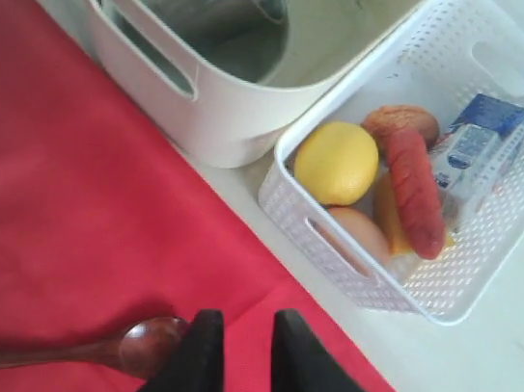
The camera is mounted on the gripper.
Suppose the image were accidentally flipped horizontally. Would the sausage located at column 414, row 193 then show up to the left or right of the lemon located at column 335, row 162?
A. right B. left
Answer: B
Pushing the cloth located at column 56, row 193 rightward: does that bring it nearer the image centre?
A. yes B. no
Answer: A
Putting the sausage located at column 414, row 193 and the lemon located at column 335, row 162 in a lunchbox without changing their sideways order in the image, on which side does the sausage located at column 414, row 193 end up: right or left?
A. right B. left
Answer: A
